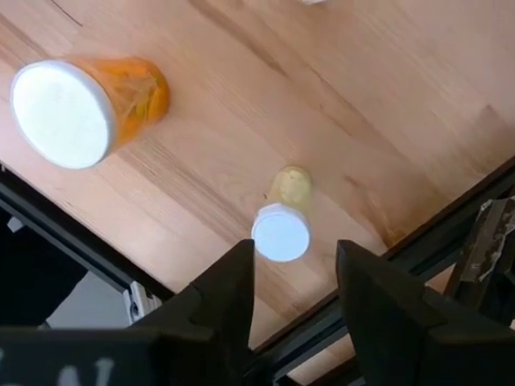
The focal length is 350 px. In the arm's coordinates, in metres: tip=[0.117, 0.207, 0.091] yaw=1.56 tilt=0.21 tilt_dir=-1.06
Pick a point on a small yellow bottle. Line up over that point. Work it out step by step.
Small yellow bottle: at (284, 219)
Where the gripper would land: (318, 149)
Error right in the picture ≈ -0.011 m
Error up in the picture ≈ -0.010 m
Picture right, in the arm's axes = (cos(yaw), sin(yaw)) = (cos(1.56), sin(1.56)) = (0.011, 1.000)
Picture up, in the arm's axes = (-sin(yaw), cos(yaw)) = (-1.000, 0.011)
Move = error right × picture right + error up × picture up = -0.011 × (0.011, 1.000) + (-0.010) × (-1.000, 0.011) = (0.010, -0.011) m
Target = tip + move = (0.117, 0.207) + (0.010, -0.011) = (0.127, 0.196) m
Distance to move = √(0.010² + (-0.011)²) = 0.015 m
Lined up to begin with (within 0.02 m)? 0.015 < 0.02, so yes
